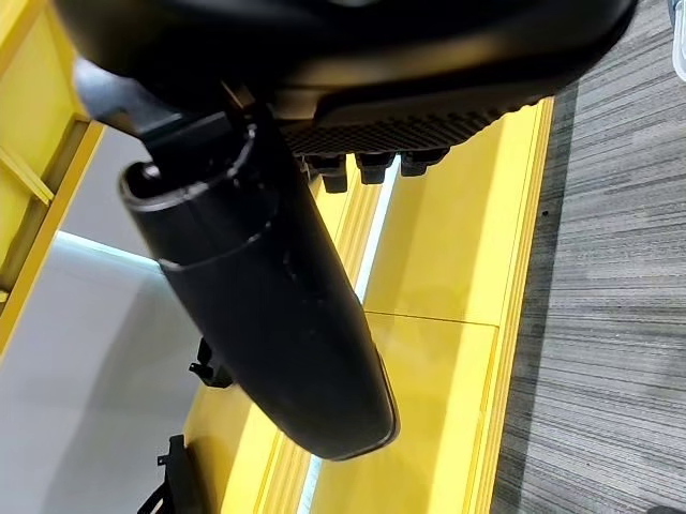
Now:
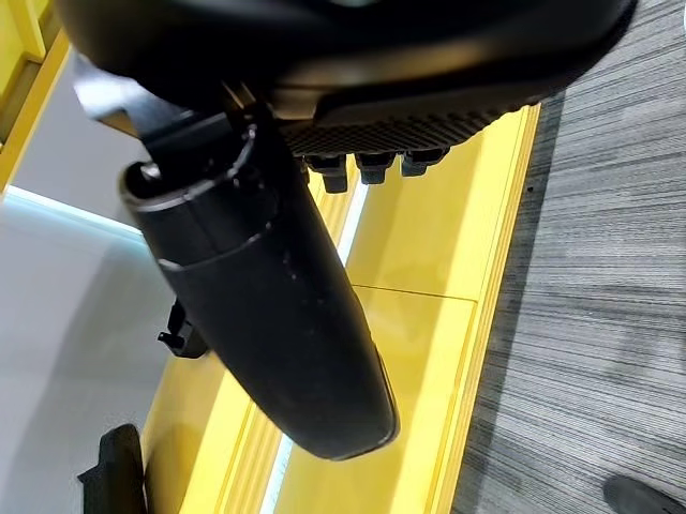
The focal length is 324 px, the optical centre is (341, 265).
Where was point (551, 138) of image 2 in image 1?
[563, 164]
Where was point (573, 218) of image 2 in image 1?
[592, 241]
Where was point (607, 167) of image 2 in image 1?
[621, 189]
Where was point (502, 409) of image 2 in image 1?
[532, 438]
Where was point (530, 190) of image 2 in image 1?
[545, 214]
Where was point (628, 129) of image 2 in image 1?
[640, 151]
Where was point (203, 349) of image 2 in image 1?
[229, 378]
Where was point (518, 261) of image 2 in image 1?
[538, 285]
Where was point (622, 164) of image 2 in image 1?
[636, 186]
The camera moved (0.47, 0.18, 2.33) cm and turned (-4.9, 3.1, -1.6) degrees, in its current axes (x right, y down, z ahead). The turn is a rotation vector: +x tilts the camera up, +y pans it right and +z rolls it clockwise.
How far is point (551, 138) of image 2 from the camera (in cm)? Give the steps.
Match in image 1: (563, 164)
Lens distortion: small
Corrected for the turn = (563, 164) rotated by (4.9, -3.1, 1.6) degrees = (547, 143)
Parallax in y = 143 - 138 = 5 px, too small to triangulate
Depth by eye ≈ 81.5 cm
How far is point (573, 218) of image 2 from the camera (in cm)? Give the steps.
Match in image 1: (592, 241)
Lens distortion: small
Corrected for the turn = (592, 241) rotated by (4.9, -3.1, 1.6) degrees = (568, 221)
Parallax in x = 568 - 573 = -5 px, too small to triangulate
Depth by eye ≈ 71.0 cm
